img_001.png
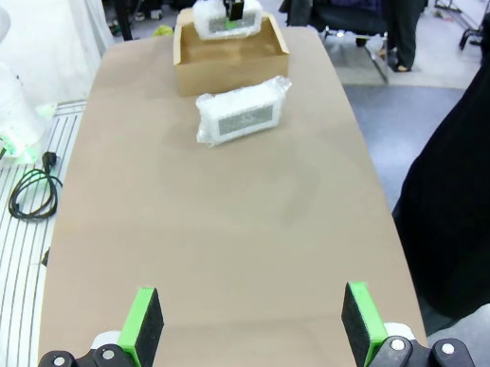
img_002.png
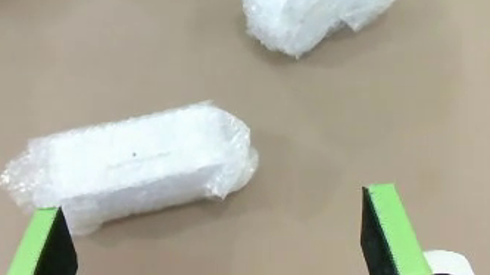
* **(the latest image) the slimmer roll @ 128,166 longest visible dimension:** 17.3 cm
